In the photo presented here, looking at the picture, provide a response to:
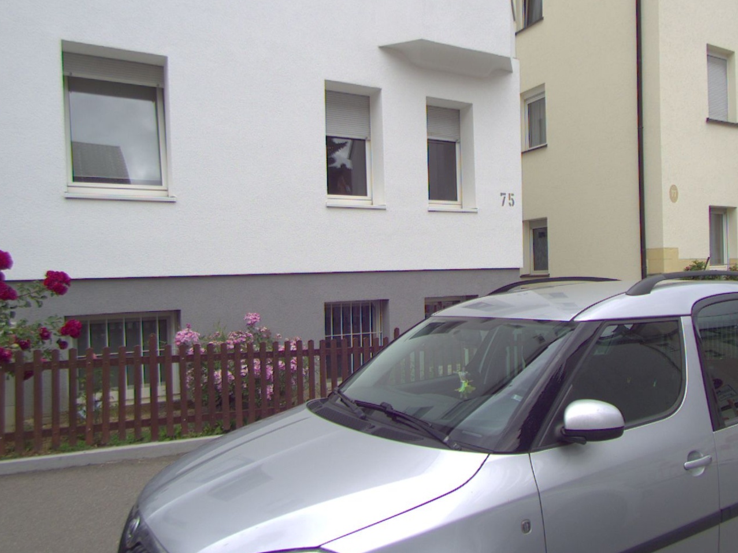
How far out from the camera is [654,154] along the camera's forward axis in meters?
11.9

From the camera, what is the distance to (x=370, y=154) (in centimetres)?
808

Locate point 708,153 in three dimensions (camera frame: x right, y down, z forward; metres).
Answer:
(7.69, -2.69, 12.72)

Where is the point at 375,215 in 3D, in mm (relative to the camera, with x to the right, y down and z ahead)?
(98, -804, 7869)

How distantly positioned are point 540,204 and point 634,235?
116 inches

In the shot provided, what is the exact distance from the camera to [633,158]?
1234 cm

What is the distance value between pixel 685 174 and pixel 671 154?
1.87 ft

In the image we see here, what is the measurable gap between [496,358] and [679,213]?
34.8 feet

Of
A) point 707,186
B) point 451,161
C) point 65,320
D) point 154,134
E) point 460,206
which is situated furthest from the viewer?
point 707,186

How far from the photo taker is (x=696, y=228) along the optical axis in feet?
41.0

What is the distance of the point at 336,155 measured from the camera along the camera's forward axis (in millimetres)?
13040

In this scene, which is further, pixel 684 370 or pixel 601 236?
pixel 601 236

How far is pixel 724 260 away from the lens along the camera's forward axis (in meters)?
13.3

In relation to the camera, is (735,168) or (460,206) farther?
(735,168)

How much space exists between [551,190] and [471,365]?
39.1ft

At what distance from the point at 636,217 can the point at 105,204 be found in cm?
1052

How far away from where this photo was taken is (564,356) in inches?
83.9

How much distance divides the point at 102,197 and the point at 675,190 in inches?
443

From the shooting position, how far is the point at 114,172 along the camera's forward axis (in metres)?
7.00

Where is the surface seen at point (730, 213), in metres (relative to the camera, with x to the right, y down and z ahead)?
(8.52, -1.43, 13.18)

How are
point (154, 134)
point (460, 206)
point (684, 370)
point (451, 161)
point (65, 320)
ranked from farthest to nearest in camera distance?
point (451, 161), point (460, 206), point (154, 134), point (65, 320), point (684, 370)

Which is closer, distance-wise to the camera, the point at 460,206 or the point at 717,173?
the point at 460,206

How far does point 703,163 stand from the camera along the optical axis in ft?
41.4
